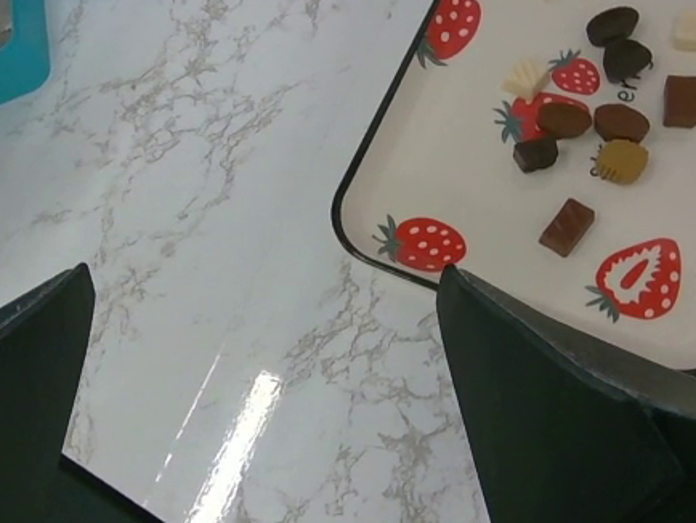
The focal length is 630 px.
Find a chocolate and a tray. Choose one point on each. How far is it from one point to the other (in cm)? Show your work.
Chocolate: at (573, 218), depth ≈ 41.0 cm
Tray: at (666, 276), depth ≈ 39.2 cm
Gap across the image ≈ 6.2 cm
Depth gap = 41.0 - 39.2 = 1.8 cm
Straight-line distance = √(gap across the image² + depth gap²) = √(6.2² + 1.8²) = 6.5 cm
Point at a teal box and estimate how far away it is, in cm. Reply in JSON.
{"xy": [13, 71], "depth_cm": 60.1}
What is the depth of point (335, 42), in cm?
55.1
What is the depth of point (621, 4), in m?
0.487
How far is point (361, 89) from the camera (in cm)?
52.2
